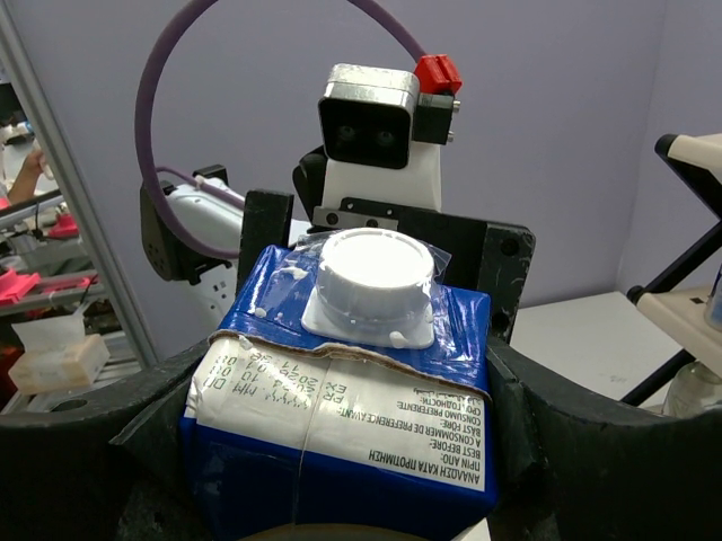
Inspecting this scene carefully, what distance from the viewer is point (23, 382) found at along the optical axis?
33.85 inches

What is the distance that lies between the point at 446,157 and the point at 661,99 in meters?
0.403

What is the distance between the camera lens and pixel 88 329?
3.222 ft

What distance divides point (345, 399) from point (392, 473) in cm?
1.7

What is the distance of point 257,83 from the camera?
699 millimetres

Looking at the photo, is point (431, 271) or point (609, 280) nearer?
point (431, 271)

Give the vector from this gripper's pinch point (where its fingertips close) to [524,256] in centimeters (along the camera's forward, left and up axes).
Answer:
(4.2, -7.2, 2.4)

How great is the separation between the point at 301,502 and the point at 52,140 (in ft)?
2.604

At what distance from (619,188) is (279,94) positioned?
0.688 m

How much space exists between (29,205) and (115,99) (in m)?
0.312

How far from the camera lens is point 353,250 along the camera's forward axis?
112mm

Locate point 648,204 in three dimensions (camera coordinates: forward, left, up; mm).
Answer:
(874, -554, 127)

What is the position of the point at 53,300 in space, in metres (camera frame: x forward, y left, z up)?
(1.176, 0.849, -0.087)

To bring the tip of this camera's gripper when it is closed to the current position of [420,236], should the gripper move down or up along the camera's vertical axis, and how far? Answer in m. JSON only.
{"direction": "up", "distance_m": 0.034}

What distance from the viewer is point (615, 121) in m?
0.823

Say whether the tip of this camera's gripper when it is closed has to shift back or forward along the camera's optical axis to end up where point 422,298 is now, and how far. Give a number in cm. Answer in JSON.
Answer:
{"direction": "back", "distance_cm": 4.2}

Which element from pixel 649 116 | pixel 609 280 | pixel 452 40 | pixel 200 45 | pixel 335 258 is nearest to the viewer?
pixel 335 258

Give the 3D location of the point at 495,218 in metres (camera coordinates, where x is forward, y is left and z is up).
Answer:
(0.875, -0.249, 0.099)

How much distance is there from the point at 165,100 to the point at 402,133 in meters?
0.626

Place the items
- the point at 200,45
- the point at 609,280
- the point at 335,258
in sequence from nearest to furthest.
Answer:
the point at 335,258 < the point at 200,45 < the point at 609,280

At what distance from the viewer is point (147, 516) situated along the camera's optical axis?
7.6cm

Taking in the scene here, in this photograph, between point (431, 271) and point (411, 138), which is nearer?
point (431, 271)

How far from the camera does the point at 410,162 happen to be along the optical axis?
21.6cm

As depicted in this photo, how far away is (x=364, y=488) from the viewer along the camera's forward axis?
0.084m

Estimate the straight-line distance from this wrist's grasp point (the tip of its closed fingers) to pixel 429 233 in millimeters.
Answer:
78

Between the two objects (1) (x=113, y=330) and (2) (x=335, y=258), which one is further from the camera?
(1) (x=113, y=330)

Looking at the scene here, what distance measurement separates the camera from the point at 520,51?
0.740 meters
